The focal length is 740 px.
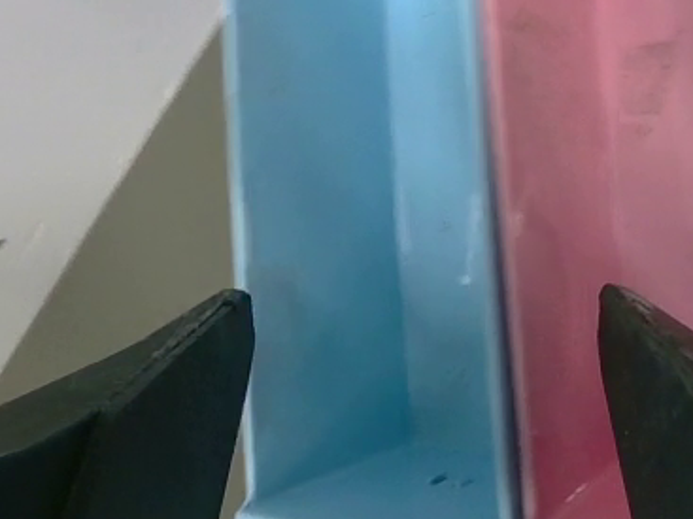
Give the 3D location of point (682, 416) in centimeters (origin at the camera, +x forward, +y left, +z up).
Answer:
(9.8, -4.6, -2.1)

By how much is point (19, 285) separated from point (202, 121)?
0.139m

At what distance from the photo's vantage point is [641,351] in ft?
0.383

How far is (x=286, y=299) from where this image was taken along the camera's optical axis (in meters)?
0.199

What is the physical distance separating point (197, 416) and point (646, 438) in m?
0.072

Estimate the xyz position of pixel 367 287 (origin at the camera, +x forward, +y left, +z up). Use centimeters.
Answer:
(22.3, -0.7, -0.8)

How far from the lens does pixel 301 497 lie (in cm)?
19.1

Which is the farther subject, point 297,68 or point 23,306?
point 23,306

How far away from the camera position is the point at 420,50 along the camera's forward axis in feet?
0.747

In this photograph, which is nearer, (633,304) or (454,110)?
(633,304)

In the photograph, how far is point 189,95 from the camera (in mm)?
296

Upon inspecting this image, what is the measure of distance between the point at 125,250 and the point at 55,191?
43 millimetres

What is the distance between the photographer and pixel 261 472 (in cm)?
18.8

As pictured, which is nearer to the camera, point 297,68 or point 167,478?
point 167,478

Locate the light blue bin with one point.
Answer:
[352, 231]

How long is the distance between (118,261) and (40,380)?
0.080 m

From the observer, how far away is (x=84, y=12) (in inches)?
10.66

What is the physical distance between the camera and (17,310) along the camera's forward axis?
37.8cm
